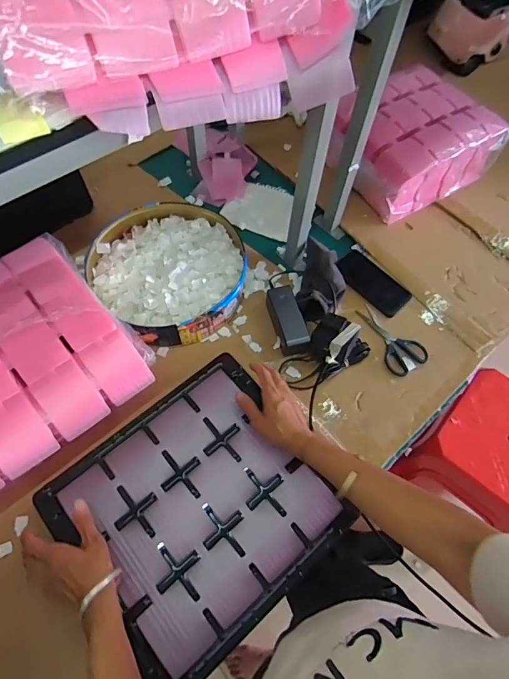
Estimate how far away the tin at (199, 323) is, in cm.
83.7
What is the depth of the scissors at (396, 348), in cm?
83.8
